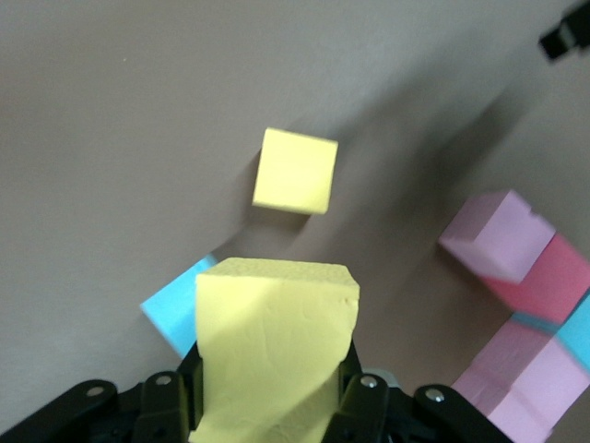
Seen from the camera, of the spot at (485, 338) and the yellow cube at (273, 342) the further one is the spot at (485, 338).
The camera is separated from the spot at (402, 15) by 14.5 inches.
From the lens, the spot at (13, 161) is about 12.4 inches away.
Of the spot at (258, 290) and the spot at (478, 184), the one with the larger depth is the spot at (478, 184).
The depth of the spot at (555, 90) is 15.5 inches.
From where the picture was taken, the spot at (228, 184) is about 13.5 inches away.
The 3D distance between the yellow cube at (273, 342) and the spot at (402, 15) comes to 14.7 inches.
